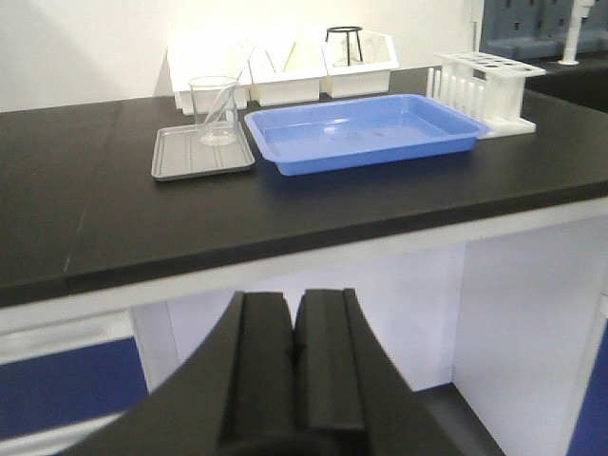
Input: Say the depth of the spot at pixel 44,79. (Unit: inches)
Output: 41.3 in
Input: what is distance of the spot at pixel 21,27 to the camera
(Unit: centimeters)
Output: 99.6 cm
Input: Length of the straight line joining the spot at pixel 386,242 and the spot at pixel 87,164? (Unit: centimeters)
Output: 47.4 cm
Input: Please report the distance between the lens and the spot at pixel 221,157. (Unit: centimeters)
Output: 70.4 cm
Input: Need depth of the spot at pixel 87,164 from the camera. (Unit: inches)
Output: 28.4 in
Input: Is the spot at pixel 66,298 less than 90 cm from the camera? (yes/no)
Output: yes
